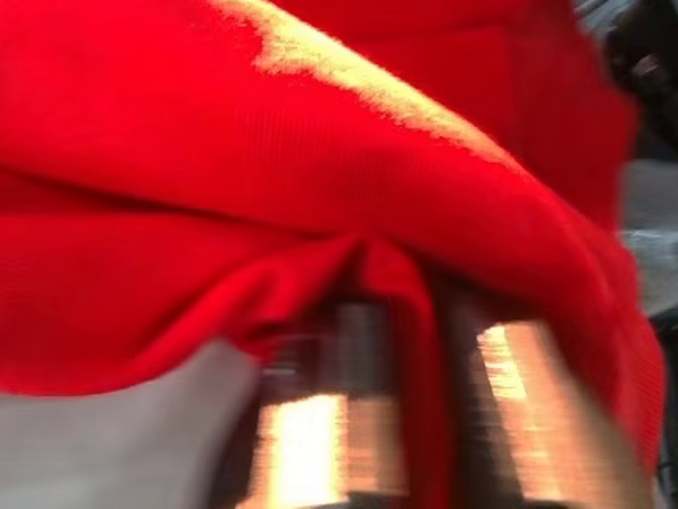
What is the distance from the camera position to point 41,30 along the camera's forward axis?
0.245 feet

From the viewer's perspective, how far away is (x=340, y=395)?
0.204ft

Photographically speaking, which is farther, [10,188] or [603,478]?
[10,188]

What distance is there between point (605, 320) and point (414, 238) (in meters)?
0.02

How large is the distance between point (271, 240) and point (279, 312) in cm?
1.0

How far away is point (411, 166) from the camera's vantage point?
0.233 ft

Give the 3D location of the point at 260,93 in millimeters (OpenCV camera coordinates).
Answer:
(-9, -19, 73)

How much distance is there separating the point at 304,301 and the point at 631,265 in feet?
0.15

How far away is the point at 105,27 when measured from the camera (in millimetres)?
75

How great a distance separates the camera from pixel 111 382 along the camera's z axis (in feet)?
0.26

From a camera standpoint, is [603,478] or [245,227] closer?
[603,478]

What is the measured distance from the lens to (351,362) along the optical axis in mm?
66

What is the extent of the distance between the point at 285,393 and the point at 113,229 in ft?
0.11

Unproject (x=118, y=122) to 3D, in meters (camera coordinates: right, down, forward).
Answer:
(-0.027, -0.016, 0.076)

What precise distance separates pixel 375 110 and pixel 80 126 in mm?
36

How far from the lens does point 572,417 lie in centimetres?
6.0

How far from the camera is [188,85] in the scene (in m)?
0.07

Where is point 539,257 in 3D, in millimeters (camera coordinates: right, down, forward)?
(23, 0, 71)

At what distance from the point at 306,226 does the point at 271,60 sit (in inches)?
0.81

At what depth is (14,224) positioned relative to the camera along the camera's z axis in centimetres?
7.8
